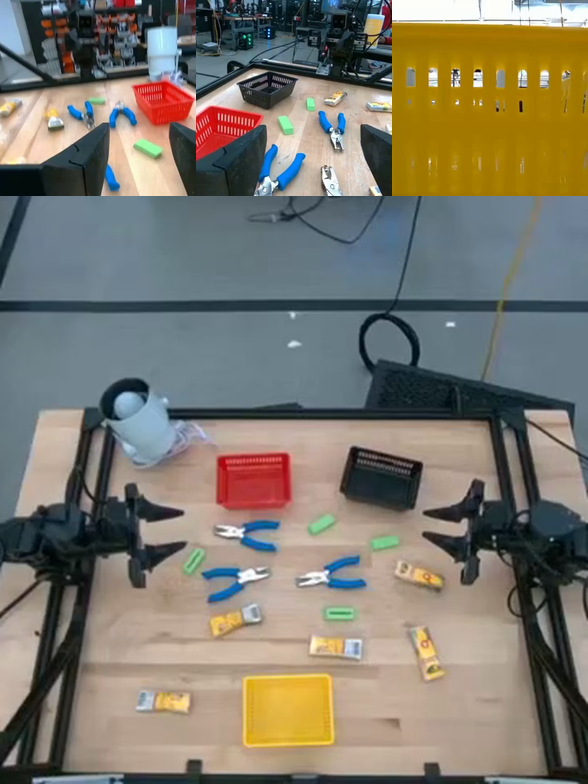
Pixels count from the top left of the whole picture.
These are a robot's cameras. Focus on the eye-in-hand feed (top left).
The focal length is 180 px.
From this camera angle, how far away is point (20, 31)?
4.150 m

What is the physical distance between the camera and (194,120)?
0.395 metres

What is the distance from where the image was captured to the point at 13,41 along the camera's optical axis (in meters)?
4.165

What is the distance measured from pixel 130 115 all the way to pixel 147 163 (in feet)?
0.500

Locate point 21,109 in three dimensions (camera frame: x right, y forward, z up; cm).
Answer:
(-23.4, 58.4, -3.7)

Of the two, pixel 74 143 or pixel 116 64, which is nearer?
pixel 74 143

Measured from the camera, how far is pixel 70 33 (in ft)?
1.787

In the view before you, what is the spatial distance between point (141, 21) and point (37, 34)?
218.0cm

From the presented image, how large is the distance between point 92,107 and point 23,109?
223 millimetres

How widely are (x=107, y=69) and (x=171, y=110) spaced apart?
1.648 feet

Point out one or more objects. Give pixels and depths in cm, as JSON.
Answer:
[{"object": "green block", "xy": [148, 148], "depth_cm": 32.3}]

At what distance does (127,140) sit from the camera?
36.5 cm

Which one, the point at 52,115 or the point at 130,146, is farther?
the point at 52,115

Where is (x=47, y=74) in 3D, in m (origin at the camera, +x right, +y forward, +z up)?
(-0.197, 0.739, 0.092)

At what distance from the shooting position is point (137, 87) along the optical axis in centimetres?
50.1

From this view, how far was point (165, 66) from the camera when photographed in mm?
622

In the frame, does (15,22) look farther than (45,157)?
Yes

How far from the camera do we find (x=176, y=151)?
9.0 centimetres
